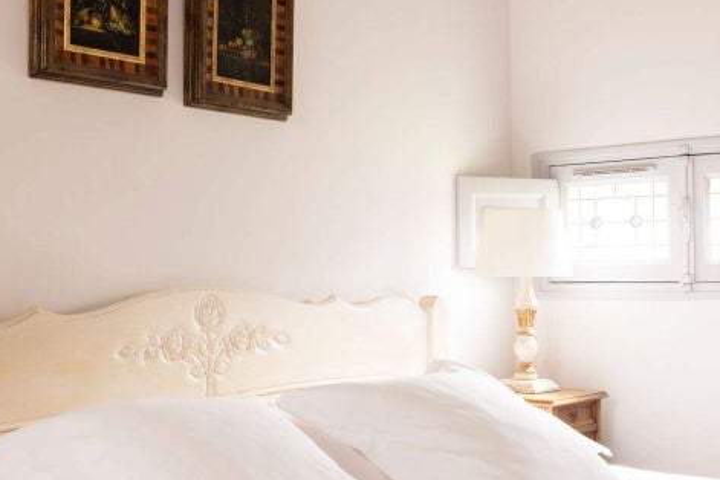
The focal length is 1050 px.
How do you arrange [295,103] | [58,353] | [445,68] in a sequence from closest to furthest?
1. [58,353]
2. [295,103]
3. [445,68]

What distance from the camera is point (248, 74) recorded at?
3.02 m

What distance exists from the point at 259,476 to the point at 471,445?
635mm

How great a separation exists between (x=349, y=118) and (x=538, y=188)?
36.3 inches

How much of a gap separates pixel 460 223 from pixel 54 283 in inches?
68.0

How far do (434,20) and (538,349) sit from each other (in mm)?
1342

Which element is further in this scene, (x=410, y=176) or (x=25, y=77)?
(x=410, y=176)

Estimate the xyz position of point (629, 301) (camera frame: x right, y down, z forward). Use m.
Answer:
(1.01, 0.23, 3.91)

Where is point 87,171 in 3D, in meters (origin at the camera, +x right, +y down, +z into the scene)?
(-0.68, -0.17, 2.63)

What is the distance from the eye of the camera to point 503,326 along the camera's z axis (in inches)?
163

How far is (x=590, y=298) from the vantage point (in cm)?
400

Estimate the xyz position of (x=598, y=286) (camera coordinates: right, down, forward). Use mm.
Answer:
(910, 178, 3981)

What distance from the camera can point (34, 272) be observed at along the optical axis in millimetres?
2497

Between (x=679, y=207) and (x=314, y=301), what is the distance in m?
1.45

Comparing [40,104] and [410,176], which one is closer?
[40,104]

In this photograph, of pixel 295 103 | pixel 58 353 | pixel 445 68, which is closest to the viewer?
pixel 58 353

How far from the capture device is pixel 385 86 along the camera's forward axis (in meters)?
3.59

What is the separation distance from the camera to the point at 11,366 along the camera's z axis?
234 centimetres

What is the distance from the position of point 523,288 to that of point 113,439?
2144 mm

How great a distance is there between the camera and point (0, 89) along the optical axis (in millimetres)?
2456

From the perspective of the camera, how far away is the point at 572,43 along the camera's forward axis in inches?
160

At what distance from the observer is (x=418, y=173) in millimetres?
3713

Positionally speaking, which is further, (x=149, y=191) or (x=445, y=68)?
(x=445, y=68)
